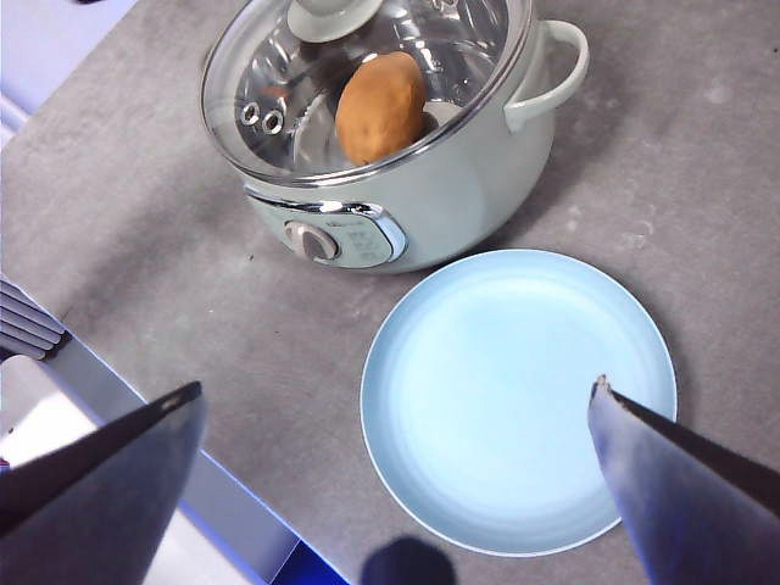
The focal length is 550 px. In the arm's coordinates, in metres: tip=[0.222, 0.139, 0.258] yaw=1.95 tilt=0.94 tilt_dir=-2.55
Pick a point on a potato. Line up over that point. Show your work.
Potato: pixel (379, 107)
Where the gripper would land: (505, 532)
Error right in the image: about -0.052 m
Error up in the image: about 0.268 m
Image right, in the arm's axes = (cos(yaw), sin(yaw)) = (cos(1.95), sin(1.95)) = (-0.370, 0.929)
Image up, in the arm's axes = (-sin(yaw), cos(yaw)) = (-0.929, -0.370)
Move = error right * image right + error up * image up = -0.052 * (-0.370, 0.929) + 0.268 * (-0.929, -0.370) = (-0.230, -0.147) m
Goal = tip + move = (0.222, 0.139) + (-0.230, -0.147) = (-0.008, -0.008) m
Length of the move = sqrt((-0.230)^2 + (-0.147)^2) = 0.273 m
Already lined up (within 0.02 m)? 0.273 >= 0.02, so no
